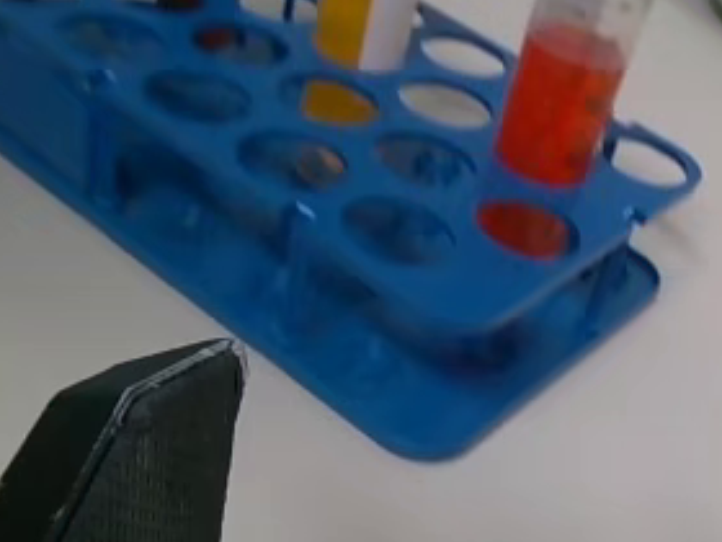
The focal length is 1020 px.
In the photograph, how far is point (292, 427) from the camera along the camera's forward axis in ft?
0.87

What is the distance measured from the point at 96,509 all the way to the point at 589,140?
25.5 centimetres

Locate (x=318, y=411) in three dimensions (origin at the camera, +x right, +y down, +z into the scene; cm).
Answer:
(-1.1, 3.7, 27.2)

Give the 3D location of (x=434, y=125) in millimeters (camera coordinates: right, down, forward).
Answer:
(23, -44, 316)

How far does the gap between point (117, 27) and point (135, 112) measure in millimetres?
52

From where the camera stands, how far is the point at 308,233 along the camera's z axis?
26.7cm

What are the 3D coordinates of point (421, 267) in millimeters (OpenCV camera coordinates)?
(16, -1, 260)

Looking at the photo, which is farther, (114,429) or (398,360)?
(398,360)

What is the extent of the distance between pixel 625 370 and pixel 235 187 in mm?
131

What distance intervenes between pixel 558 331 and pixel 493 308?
66mm

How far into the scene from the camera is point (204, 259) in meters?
0.30

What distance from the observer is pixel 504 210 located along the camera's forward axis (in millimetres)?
294

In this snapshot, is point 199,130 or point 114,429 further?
point 199,130

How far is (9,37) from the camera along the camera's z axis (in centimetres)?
32.1

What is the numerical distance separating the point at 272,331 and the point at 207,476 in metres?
0.19

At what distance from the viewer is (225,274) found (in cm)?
30.3

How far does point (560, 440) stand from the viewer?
0.916 feet

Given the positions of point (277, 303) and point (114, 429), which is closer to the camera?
point (114, 429)

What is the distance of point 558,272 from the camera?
0.888 feet

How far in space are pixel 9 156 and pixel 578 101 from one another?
6.94 inches

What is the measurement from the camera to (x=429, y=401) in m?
0.28
